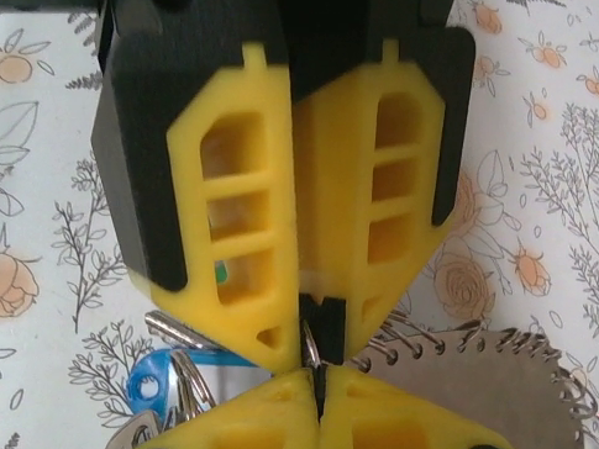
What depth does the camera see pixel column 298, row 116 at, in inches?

Depth: 3.8 inches.

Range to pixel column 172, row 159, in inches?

It's roughly 2.7 inches from the lens.

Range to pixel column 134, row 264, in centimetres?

The camera is 8.0 centimetres from pixel column 134, row 264.

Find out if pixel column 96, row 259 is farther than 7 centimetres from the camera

Yes

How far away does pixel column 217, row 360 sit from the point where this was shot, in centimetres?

I'd estimate 14.3 centimetres.

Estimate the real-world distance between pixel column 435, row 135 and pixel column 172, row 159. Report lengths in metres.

roughly 0.049 metres

